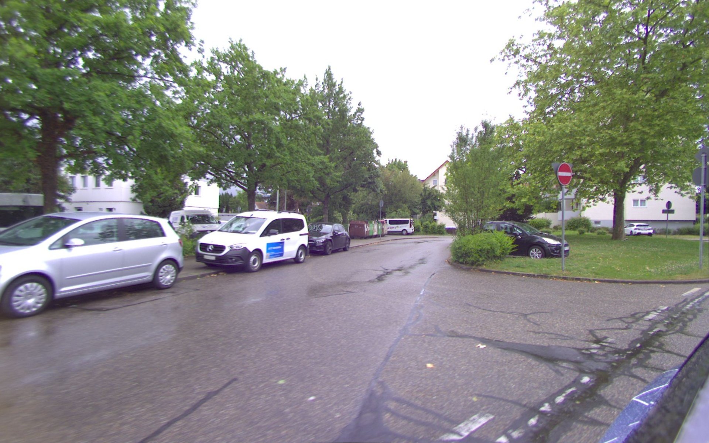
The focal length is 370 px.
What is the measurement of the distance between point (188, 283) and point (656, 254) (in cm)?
1598

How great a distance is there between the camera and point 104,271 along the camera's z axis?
6.68 m

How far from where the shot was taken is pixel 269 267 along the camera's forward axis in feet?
38.5

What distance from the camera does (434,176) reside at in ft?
235

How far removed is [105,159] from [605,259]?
15.6 meters

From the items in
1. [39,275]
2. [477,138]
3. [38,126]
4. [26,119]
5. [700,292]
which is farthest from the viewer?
[477,138]

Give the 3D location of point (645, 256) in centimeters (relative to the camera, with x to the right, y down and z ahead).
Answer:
(1069, 135, 1324)

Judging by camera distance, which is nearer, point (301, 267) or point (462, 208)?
point (301, 267)

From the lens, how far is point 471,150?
1267 cm

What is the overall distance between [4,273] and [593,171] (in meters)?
22.1

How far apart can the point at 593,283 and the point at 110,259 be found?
10.7m

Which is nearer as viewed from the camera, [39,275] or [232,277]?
[39,275]

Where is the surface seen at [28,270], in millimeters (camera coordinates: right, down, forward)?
(-4903, 780, 5589)

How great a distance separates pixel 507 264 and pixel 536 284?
2832 millimetres

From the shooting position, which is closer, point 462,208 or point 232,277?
point 232,277

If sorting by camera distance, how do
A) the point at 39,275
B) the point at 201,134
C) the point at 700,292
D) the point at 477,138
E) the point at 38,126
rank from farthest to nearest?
the point at 201,134 > the point at 477,138 > the point at 38,126 > the point at 700,292 > the point at 39,275

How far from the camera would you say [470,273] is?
10307mm

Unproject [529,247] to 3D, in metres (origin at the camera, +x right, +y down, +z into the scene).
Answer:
(6.82, 1.11, 13.92)

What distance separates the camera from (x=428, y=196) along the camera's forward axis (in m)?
63.9

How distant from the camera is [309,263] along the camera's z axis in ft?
41.4

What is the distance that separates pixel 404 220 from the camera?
43.9m

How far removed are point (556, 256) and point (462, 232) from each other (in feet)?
11.0

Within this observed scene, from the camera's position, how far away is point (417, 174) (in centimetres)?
6125
